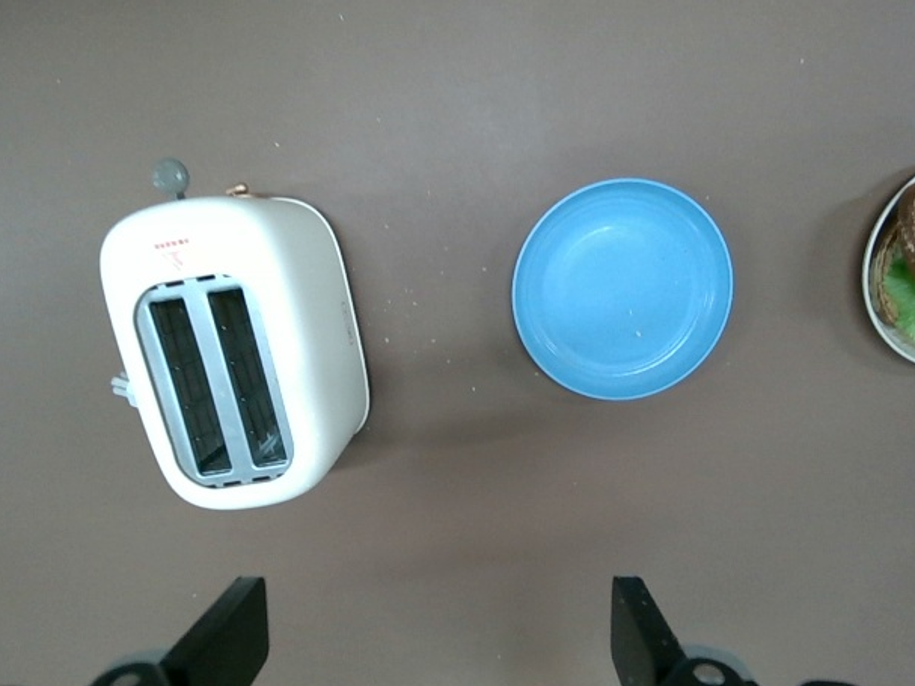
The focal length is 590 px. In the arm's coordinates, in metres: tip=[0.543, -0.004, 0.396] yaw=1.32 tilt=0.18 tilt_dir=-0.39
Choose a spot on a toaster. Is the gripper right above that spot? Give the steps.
Toaster: pixel (226, 287)
Where the gripper would land: (477, 321)
Offset right in the image ≈ -0.164 m
Offset up in the image ≈ 0.056 m
Image right, in the arm's axes = (cos(yaw), sin(yaw)) = (cos(1.32), sin(1.32)) = (0.248, 0.969)
Image up, in the arm's axes = (-sin(yaw), cos(yaw)) = (-0.969, 0.248)
Move = offset right · image right + offset up · image up = -0.164 · (0.248, 0.969) + 0.056 · (-0.969, 0.248) = (-0.095, -0.145) m
Goal = tip + move = (0.543, -0.004) + (-0.095, -0.145) = (0.448, -0.149) m
Length of the move = √((-0.095)² + (-0.145)²) = 0.173 m
Lined up (within 0.02 m)? 0.173 ≥ 0.02, so no
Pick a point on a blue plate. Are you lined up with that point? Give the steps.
Blue plate: pixel (621, 275)
Where the gripper would land: (477, 321)
Offset right in the image ≈ 0.134 m
Offset up in the image ≈ 0.042 m
Image right, in the arm's axes = (cos(yaw), sin(yaw)) = (cos(1.32), sin(1.32)) = (0.248, 0.969)
Image up, in the arm's axes = (-sin(yaw), cos(yaw)) = (-0.969, 0.248)
Move = offset right · image right + offset up · image up = 0.134 · (0.248, 0.969) + 0.042 · (-0.969, 0.248) = (-0.007, 0.140) m
Goal = tip + move = (0.543, -0.004) + (-0.007, 0.140) = (0.536, 0.136) m
Length of the move = √((-0.007)² + 0.140²) = 0.140 m
Lined up (within 0.02 m)? 0.140 ≥ 0.02, so no
